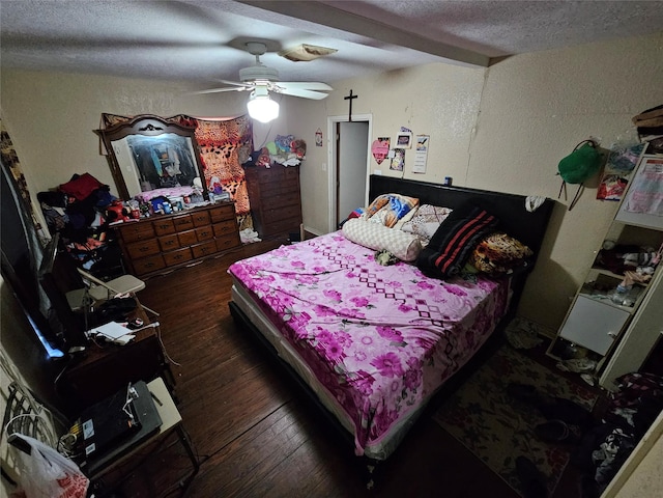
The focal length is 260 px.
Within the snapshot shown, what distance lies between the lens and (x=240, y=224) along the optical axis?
14.9 feet

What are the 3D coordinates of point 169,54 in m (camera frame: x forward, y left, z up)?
(2.12, 1.32, 1.58)

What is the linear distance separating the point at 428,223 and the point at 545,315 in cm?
134

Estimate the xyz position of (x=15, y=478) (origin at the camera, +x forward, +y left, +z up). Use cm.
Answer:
(84, 103, -74)

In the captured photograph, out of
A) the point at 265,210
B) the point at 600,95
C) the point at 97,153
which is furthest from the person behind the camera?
the point at 265,210

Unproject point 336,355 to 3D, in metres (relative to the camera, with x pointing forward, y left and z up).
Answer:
(1.48, -0.03, -0.60)

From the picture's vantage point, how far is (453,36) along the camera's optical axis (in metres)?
1.72

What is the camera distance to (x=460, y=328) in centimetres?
176

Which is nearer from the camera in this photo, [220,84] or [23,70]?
[23,70]

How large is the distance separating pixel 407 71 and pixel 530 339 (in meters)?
2.89

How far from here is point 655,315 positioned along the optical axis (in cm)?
162

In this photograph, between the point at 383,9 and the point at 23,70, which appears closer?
the point at 383,9

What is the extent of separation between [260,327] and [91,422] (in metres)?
1.10

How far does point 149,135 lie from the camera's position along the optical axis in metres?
3.43

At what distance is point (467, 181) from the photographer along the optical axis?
262 cm

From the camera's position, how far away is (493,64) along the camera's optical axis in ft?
7.30

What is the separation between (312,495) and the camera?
1.40 meters

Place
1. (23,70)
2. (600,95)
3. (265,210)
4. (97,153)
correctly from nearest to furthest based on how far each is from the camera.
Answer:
1. (600,95)
2. (23,70)
3. (97,153)
4. (265,210)

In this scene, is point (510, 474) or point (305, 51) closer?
point (510, 474)

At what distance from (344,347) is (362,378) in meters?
0.23

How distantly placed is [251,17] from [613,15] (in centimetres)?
182

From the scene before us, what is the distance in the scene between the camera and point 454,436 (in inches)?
65.0

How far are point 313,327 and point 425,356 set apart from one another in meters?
0.69
